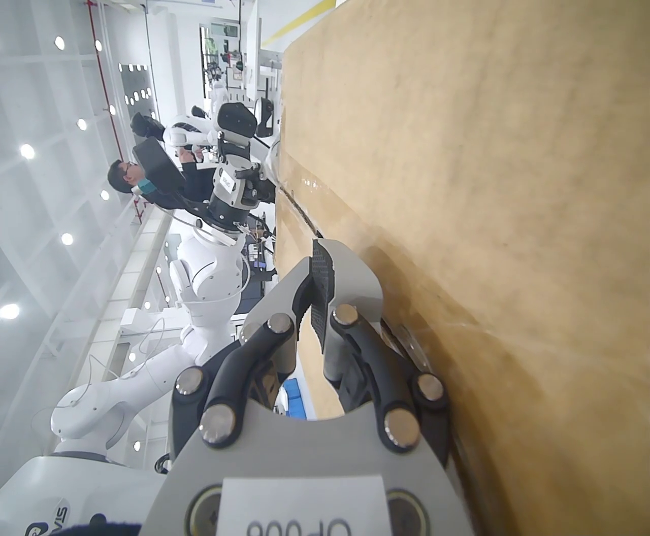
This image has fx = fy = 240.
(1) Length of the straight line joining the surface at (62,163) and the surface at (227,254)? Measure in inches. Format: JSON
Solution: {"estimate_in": 281.2}
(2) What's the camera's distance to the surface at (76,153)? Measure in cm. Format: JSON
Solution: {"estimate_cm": 513.2}
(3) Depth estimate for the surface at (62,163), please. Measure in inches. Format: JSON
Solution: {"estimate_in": 188.7}
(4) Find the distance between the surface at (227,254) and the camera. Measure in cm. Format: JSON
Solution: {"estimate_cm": 36.2}
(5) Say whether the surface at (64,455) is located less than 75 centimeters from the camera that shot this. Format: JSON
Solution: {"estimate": true}
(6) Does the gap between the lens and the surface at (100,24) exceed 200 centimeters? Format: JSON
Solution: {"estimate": true}
